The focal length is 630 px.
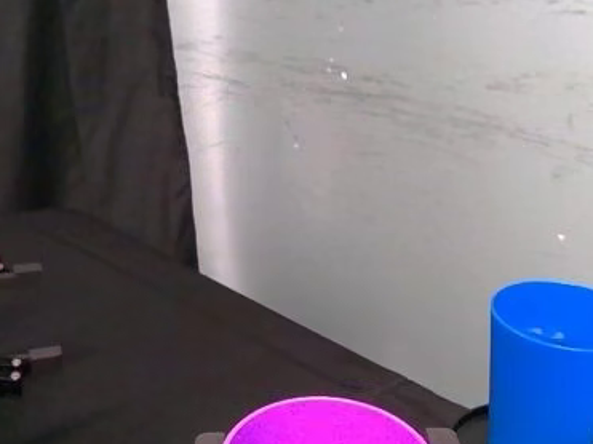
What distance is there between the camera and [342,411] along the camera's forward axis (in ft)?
0.53

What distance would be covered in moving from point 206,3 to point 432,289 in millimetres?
565

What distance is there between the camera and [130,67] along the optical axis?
937 mm

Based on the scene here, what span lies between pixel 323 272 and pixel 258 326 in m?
0.40

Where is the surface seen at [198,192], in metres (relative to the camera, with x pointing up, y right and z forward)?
(0.053, -0.179, 1.151)

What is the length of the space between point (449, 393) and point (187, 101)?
0.64 meters

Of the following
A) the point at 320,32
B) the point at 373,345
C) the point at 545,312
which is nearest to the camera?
the point at 545,312

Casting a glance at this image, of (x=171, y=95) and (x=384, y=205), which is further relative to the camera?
(x=171, y=95)

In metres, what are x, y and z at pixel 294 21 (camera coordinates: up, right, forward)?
(0.281, -0.003, 0.895)

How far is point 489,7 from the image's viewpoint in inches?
27.60

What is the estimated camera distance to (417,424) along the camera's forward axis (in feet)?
1.53

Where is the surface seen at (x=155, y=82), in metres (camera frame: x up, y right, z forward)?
(0.212, -0.214, 0.962)

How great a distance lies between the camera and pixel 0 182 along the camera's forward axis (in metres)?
0.84

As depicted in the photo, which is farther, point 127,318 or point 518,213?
point 518,213

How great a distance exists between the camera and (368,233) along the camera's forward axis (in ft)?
2.97

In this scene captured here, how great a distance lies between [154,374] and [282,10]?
58.3 centimetres

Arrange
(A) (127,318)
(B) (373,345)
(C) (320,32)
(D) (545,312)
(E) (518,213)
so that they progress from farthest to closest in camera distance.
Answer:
(B) (373,345)
(C) (320,32)
(E) (518,213)
(A) (127,318)
(D) (545,312)

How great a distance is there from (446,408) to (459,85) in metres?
0.41

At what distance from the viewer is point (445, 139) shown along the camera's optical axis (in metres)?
0.78

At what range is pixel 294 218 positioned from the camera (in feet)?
3.29

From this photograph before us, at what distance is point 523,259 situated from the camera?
751mm

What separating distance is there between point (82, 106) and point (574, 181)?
0.67m

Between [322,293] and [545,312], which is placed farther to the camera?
[322,293]
